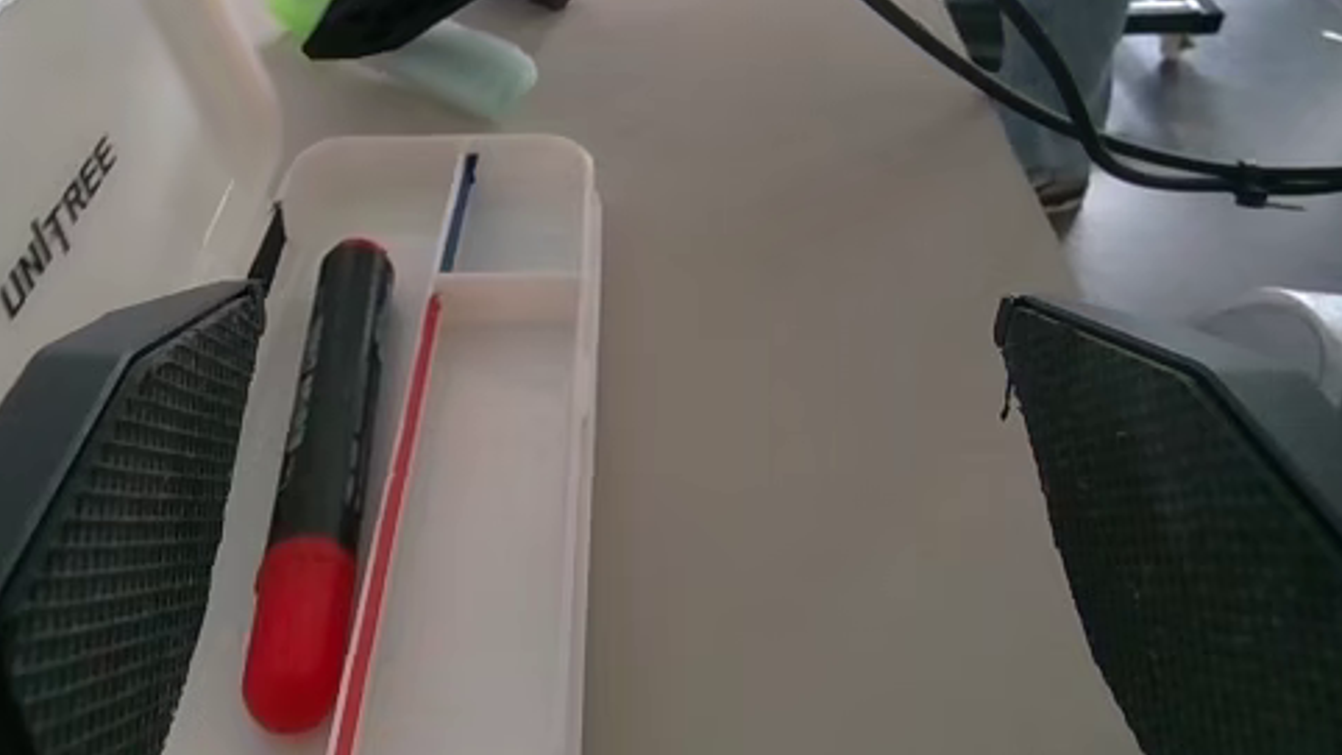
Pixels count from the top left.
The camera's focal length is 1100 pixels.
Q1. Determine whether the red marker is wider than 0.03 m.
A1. no

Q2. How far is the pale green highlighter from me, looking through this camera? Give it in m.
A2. 0.343

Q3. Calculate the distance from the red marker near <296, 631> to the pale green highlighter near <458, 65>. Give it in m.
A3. 0.200

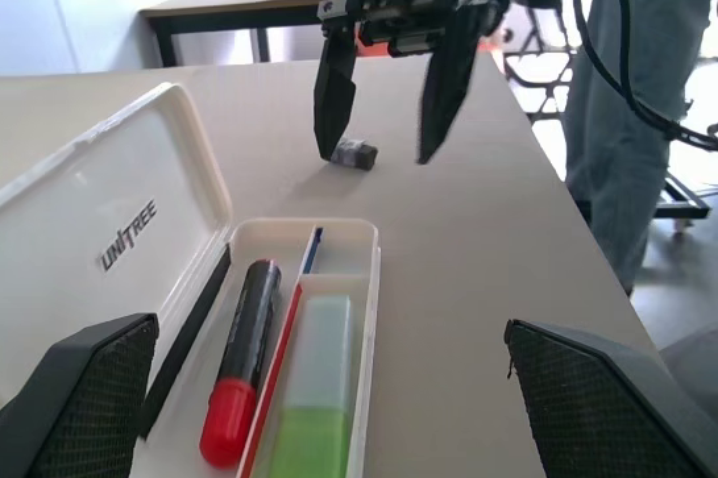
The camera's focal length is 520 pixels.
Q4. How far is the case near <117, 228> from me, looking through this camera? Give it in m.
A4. 0.211

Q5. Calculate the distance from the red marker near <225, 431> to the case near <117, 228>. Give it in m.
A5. 0.093

